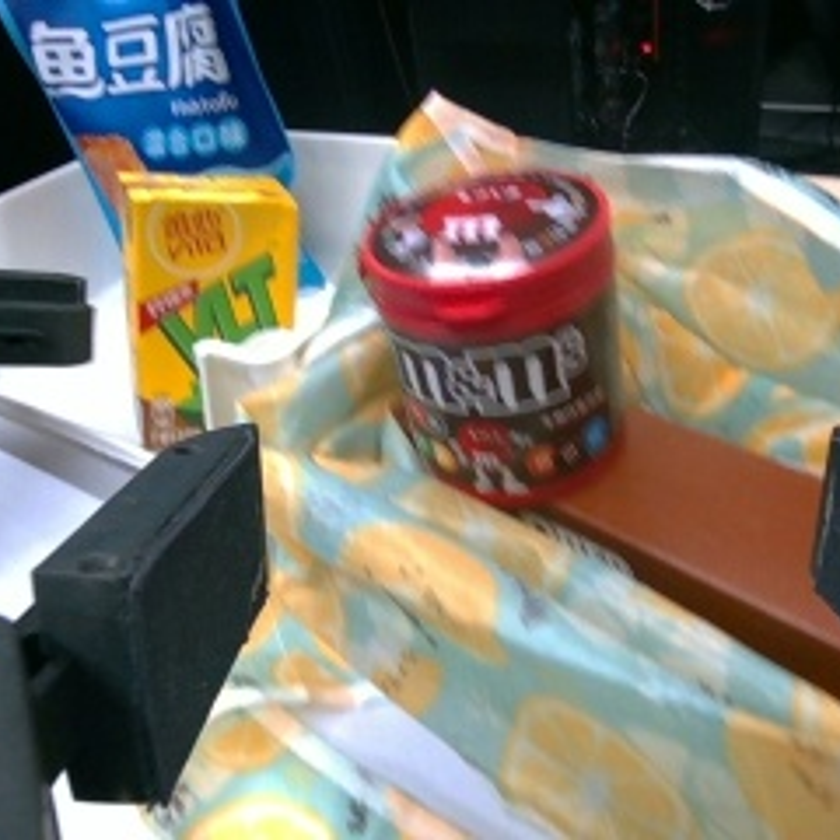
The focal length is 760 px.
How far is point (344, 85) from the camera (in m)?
1.47
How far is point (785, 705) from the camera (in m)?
0.16
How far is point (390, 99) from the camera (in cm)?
157.2
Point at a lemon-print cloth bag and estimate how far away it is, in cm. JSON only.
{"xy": [449, 621], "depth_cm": 16.7}
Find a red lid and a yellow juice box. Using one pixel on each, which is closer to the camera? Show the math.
Red lid: at (484, 253), depth ≈ 17.7 cm
Yellow juice box: at (208, 222), depth ≈ 29.5 cm
Compare the depths: 17.7 < 29.5
Closer: red lid
